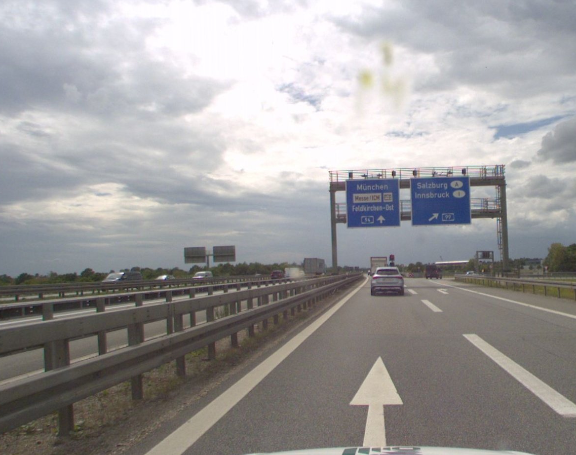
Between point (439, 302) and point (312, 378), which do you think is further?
point (439, 302)

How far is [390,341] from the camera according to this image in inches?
370

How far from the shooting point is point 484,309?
16.3 metres

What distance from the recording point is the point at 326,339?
10.2 metres

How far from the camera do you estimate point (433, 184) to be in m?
41.1

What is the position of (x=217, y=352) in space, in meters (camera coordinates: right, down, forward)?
(-1.24, 2.27, 9.08)

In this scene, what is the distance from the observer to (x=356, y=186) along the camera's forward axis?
42.3 metres

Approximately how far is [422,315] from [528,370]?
8.56 meters

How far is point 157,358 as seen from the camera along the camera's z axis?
19.7 feet

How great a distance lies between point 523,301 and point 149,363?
18194mm

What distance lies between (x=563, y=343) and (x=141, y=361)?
7.48 m

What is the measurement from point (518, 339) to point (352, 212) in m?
33.3

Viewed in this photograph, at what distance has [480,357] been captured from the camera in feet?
24.0

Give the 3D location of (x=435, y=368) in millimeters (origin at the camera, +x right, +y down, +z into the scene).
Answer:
(2189, 2050, 6704)

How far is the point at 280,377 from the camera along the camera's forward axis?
6.60m

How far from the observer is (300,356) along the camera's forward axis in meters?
8.29

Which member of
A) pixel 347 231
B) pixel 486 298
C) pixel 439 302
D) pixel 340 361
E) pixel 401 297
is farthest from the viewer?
pixel 347 231

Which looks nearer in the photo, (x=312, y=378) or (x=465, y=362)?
(x=312, y=378)

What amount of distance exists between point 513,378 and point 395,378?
5.13 ft

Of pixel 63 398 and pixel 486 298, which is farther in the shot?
pixel 486 298

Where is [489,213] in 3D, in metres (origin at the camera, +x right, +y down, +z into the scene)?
(18.01, -1.36, 40.33)

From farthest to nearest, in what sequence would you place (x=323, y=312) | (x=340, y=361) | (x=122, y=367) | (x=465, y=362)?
(x=323, y=312)
(x=340, y=361)
(x=465, y=362)
(x=122, y=367)

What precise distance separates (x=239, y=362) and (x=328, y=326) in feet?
15.3
